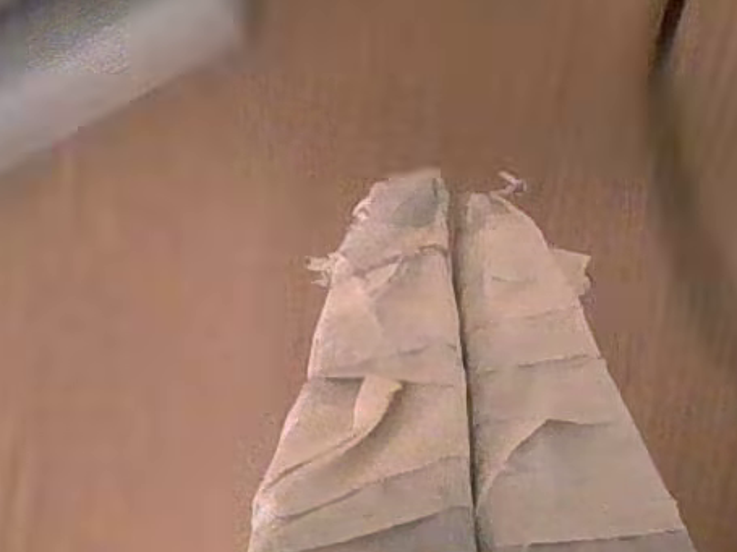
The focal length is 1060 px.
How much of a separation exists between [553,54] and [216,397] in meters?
0.250

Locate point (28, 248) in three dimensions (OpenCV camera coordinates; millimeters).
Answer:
(-181, -15, 553)

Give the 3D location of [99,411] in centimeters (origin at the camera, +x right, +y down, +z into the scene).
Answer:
(-14.5, 7.3, 56.3)

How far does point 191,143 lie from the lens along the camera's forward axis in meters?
0.545

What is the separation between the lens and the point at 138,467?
56.7 centimetres

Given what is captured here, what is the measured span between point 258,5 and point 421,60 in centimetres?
8.8

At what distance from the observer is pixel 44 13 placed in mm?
490

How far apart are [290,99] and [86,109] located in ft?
0.351

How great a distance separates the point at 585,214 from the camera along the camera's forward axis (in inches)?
21.42

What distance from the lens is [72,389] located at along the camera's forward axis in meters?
0.562

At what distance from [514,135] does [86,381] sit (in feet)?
0.854

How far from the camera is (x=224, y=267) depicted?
552mm

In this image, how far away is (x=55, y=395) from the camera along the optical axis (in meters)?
0.563

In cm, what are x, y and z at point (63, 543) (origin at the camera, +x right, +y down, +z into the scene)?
(-16.8, 14.6, 57.4)

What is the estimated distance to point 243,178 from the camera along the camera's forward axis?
54.6cm

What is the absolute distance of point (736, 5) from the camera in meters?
0.530
